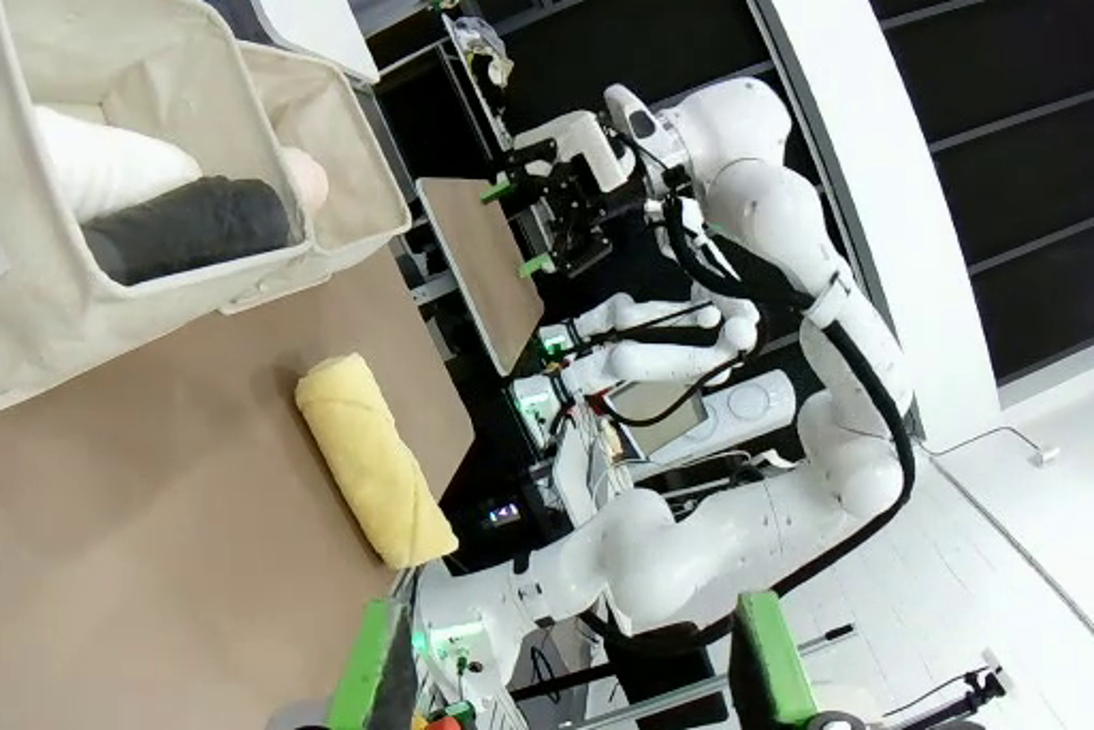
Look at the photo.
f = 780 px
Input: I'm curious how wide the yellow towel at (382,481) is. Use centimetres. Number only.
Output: 7
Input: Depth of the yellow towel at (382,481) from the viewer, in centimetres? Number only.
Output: 71
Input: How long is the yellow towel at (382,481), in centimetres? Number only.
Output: 21
